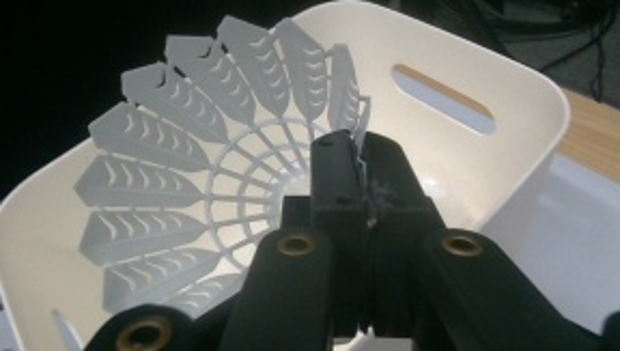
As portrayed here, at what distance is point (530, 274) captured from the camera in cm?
32.2

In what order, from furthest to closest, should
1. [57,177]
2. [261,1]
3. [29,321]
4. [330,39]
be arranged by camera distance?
[261,1] → [330,39] → [57,177] → [29,321]

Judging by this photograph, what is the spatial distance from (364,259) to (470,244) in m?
0.02

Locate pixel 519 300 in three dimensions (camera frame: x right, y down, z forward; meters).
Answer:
(0.027, 0.016, 0.061)

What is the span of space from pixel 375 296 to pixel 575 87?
1456 mm

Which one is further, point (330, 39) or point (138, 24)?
point (138, 24)

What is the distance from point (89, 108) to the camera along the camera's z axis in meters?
1.17

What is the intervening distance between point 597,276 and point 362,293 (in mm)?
299

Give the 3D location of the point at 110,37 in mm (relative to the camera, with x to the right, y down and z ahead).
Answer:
(-479, -332, 1099)

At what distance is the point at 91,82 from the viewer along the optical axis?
1136 millimetres

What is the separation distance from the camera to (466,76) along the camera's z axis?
0.27 m

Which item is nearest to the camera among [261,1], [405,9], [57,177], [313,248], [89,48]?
[313,248]

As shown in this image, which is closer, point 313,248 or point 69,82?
point 313,248

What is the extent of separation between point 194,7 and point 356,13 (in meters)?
0.99

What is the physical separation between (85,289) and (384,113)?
0.23 m

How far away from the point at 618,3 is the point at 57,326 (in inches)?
71.87

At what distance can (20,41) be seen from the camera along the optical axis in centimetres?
98.9

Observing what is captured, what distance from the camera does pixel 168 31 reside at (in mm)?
1177

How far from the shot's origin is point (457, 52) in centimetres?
27.0

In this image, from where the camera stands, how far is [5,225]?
0.24 metres

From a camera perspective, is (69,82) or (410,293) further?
(69,82)

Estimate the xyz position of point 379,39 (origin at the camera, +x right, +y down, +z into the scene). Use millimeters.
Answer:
(48, -93, 316)

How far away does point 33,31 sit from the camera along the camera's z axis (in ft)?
3.25
